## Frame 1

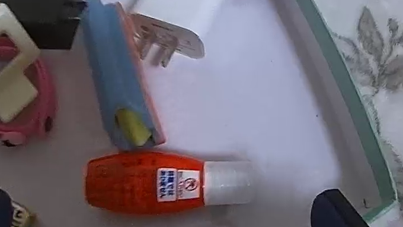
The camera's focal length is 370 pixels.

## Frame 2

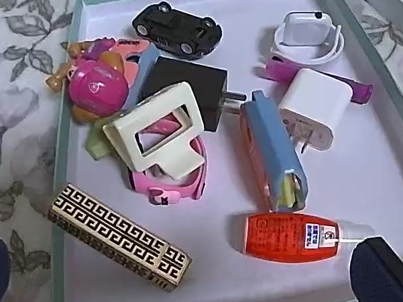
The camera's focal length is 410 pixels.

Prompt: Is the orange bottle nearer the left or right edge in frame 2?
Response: Right

